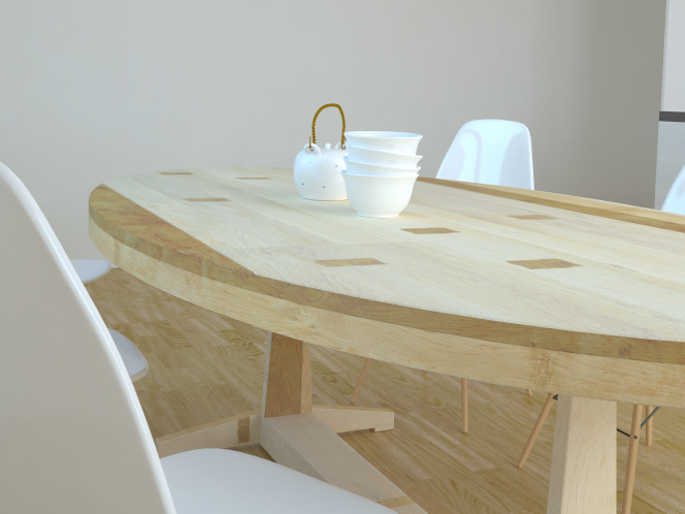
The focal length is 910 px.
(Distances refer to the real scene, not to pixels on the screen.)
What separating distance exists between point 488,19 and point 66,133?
8.82 feet

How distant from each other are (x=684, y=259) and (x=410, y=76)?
434 centimetres

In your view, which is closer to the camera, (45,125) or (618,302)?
(618,302)

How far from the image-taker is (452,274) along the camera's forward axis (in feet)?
3.88

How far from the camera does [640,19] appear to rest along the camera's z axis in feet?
20.3

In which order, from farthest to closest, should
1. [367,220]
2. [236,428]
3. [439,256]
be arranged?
1. [236,428]
2. [367,220]
3. [439,256]

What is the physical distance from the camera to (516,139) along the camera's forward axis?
3022 millimetres

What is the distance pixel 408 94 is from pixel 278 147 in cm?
90

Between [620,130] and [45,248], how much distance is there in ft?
19.9

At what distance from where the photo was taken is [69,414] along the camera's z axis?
2.40 feet

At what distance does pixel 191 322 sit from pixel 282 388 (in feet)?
4.79

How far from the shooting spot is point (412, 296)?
3.41 ft

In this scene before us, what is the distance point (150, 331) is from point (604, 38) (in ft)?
12.8

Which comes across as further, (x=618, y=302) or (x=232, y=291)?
(x=232, y=291)

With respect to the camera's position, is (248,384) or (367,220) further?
(248,384)

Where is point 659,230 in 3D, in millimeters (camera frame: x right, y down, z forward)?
(585, -48, 1669)

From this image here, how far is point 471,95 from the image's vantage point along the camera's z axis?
574cm

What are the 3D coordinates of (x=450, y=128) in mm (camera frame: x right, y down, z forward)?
(683, -811, 5715)

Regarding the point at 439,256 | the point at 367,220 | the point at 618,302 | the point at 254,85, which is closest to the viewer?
the point at 618,302

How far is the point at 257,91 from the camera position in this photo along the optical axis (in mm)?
5173

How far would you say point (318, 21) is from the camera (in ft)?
17.2

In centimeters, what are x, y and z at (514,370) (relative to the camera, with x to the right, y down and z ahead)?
(18, 11, 94)

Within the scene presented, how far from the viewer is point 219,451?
125cm
